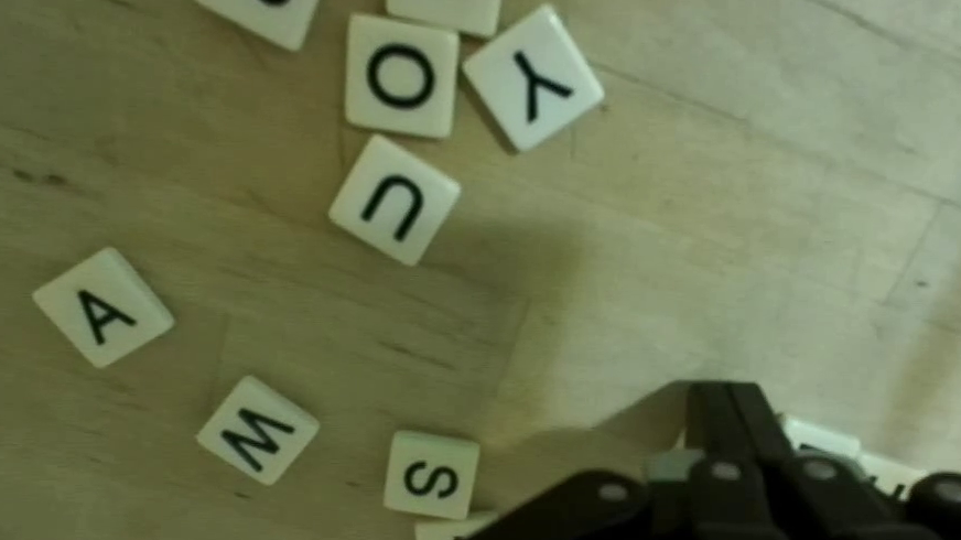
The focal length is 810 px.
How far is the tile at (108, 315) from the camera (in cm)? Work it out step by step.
Physical size ~ 1.8 cm
Edges: (73, 269), (134, 349)
Apparent size = sqrt((134 - 73)**2 + (349 - 269)**2) = 101 px
Distance from the camera = focal length * physical size / apparent size = 810 * 1.8 / 101 = 14.4 cm
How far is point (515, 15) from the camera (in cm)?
14.1
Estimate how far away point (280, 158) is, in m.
0.150
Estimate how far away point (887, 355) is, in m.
0.170
